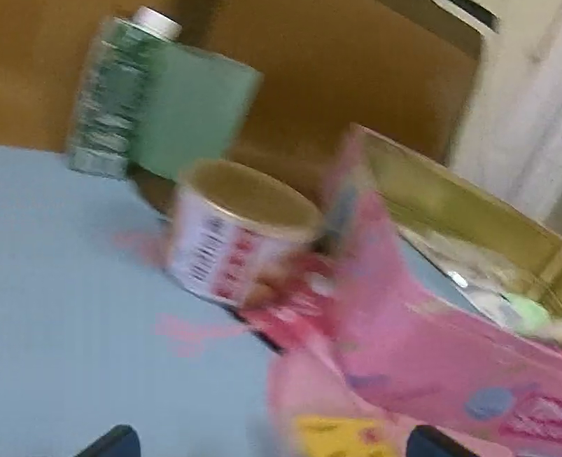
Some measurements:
**Depth-wise, which is further back, the tin @ (511, 391) or the surface at (148, 76)?**
The surface at (148, 76)

**Which of these is closer to the viewer: the surface at (302, 449) or the surface at (276, 40)?**
The surface at (302, 449)

**Tell me the distance between the surface at (276, 40) and the tin @ (511, 391).**
34.6 centimeters

**distance the surface at (50, 163) and the surface at (278, 10)**
23.1 centimeters

**Looking at this photo, what's the depth of the surface at (351, 424)?**
21.2 centimeters

